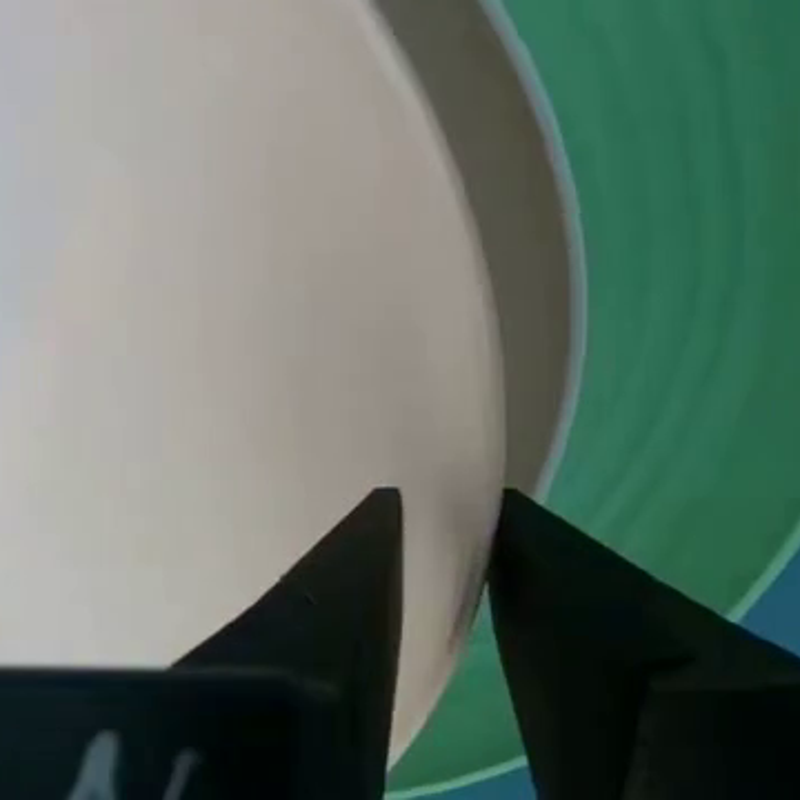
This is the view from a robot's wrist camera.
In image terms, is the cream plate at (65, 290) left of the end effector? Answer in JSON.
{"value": true}

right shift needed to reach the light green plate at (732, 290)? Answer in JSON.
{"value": true}

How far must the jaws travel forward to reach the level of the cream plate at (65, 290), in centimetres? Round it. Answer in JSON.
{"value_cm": 4}

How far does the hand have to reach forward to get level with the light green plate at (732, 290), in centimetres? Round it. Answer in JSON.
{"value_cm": 4}

